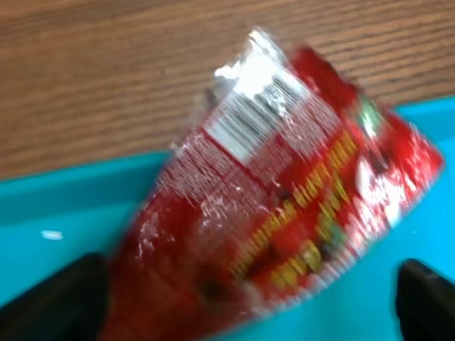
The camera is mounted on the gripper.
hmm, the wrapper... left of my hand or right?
right
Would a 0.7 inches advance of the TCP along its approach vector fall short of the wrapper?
yes
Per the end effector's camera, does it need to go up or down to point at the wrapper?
Head up to aim at the wrapper.
